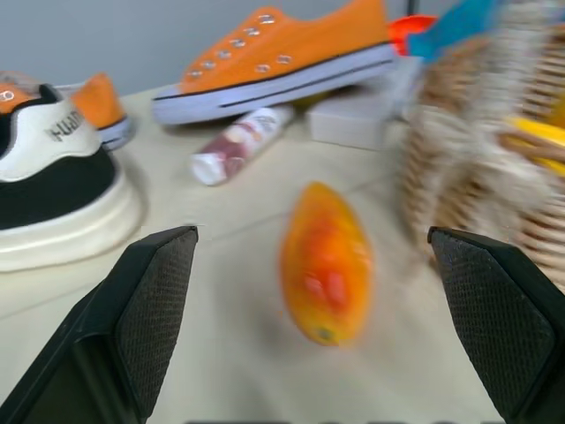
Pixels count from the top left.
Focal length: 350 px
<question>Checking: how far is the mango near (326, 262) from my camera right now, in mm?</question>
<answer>178</answer>
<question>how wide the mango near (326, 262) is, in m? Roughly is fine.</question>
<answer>0.05</answer>
